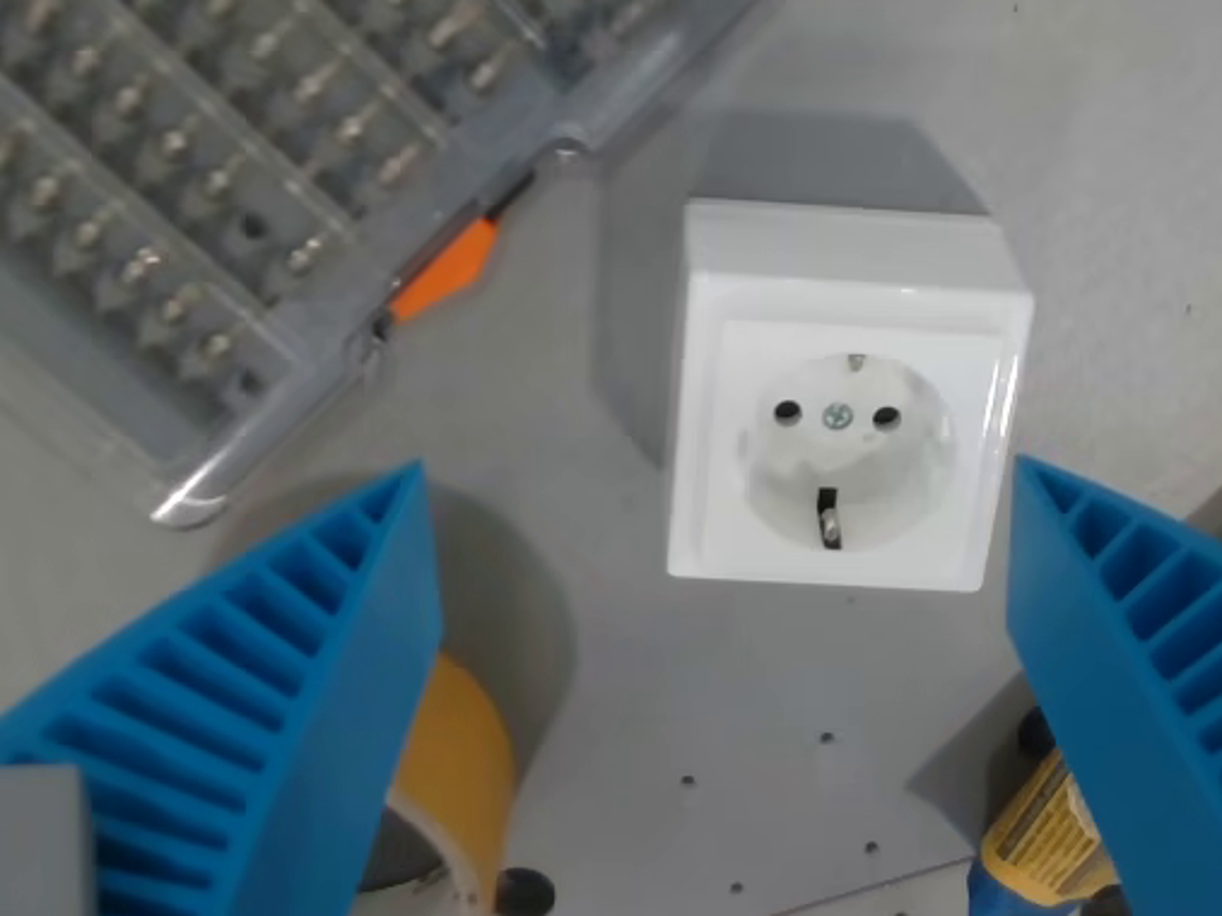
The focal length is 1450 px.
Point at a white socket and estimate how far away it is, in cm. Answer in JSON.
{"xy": [849, 336], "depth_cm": 25.5}
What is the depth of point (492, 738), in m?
0.34
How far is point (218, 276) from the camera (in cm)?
27.9
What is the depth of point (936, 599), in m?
0.34
